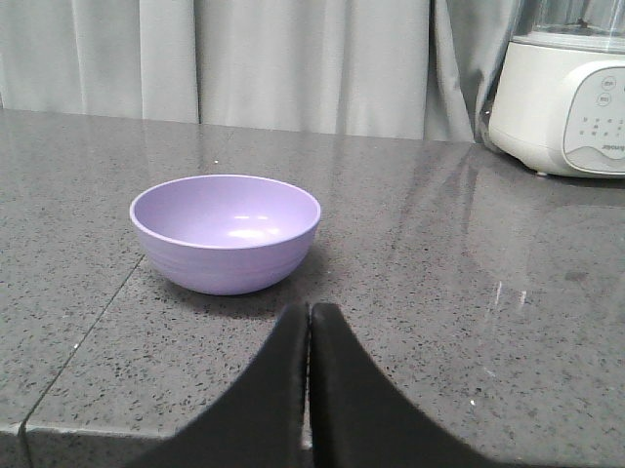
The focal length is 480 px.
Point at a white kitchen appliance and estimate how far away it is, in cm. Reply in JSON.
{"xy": [559, 106], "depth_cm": 59.9}
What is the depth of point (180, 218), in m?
0.380
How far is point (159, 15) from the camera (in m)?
0.741
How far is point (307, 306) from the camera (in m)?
0.113
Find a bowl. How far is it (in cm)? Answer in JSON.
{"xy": [220, 234], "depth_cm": 39.0}
